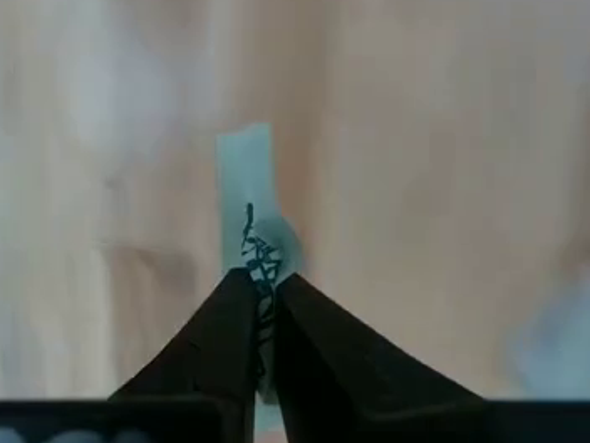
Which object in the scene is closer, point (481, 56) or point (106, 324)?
point (481, 56)

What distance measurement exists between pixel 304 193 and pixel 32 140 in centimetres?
10.8

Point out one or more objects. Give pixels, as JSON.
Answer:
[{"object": "Stevia sachet", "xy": [248, 171]}]

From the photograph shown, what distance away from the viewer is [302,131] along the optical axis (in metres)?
0.200

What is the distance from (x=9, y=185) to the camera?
0.672ft

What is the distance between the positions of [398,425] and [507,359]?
0.185 meters

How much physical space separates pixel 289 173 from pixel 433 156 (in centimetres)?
5.2

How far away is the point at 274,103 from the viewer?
198 mm

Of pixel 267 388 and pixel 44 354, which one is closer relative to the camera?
pixel 267 388

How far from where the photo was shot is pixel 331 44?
19.3cm

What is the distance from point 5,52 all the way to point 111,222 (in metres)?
0.077

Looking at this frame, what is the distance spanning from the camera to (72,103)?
19.8 centimetres

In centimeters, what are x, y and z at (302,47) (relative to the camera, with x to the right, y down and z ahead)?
(0.2, -6.2, 19.3)

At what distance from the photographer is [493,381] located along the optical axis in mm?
221

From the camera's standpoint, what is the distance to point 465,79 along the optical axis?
0.196 metres

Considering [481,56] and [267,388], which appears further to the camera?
[481,56]

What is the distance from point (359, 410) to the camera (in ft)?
0.197

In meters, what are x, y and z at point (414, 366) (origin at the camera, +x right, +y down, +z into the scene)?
(0.015, 0.018, 0.071)
